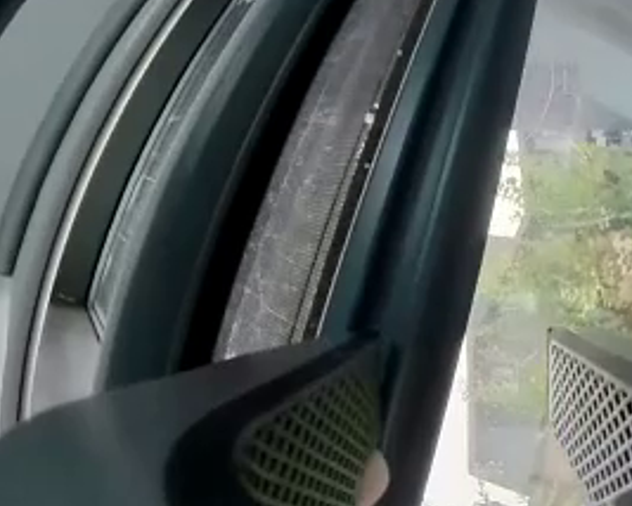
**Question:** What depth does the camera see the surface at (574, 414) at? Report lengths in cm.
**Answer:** 9 cm or so.

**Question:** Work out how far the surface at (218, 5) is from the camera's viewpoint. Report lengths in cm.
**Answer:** Estimated at 73 cm.

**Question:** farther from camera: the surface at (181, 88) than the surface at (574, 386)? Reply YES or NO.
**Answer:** YES

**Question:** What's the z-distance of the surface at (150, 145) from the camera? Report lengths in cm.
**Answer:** It's about 71 cm away.

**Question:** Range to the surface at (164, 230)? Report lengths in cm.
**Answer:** Roughly 17 cm.

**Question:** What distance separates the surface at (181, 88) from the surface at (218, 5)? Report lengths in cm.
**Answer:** 22 cm

